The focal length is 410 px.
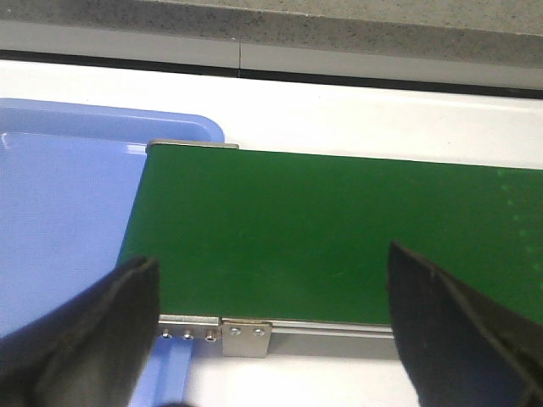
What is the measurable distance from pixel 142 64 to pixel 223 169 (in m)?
0.260

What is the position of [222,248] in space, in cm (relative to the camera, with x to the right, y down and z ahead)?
(-3.7, 4.8, 30.8)

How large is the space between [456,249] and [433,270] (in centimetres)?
25.2

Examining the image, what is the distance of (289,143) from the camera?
47.1 centimetres

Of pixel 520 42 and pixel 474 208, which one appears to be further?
pixel 520 42

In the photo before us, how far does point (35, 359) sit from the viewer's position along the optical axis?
65mm

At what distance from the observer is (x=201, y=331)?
11.00 inches

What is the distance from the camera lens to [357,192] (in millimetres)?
348

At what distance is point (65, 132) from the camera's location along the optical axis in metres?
0.442

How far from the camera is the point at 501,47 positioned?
0.488 meters

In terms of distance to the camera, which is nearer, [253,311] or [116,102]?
[253,311]

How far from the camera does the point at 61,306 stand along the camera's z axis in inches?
3.24

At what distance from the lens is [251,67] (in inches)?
21.14

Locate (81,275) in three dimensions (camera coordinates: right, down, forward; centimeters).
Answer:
(-16.1, 7.7, 35.5)

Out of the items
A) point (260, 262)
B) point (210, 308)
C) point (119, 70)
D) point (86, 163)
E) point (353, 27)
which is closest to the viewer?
point (210, 308)

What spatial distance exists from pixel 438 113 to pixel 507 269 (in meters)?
0.258

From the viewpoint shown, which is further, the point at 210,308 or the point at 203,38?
the point at 203,38

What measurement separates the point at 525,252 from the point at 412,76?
0.289m

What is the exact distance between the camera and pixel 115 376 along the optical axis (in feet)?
0.283

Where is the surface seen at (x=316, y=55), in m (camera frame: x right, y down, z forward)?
(0.055, -0.159, 0.514)

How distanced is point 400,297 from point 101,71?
507 millimetres

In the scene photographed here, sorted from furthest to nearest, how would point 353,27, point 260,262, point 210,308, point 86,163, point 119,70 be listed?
point 119,70, point 353,27, point 86,163, point 260,262, point 210,308

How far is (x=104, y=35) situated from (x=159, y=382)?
395 millimetres
